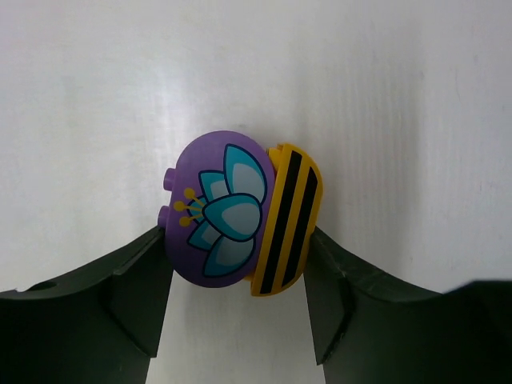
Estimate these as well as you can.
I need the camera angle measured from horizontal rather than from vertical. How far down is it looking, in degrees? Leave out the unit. 82
